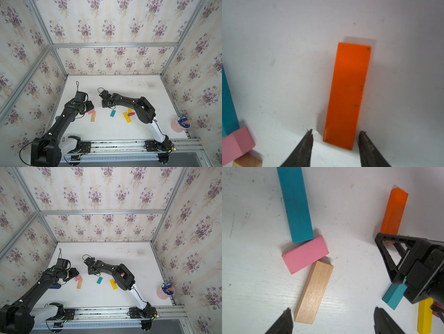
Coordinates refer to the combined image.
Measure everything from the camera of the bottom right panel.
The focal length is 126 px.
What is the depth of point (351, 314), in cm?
23.3
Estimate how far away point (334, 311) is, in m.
0.218
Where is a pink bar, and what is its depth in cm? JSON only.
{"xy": [305, 253], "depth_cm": 17.3}
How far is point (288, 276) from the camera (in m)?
0.183
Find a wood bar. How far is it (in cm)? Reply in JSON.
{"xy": [313, 292], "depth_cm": 18.5}
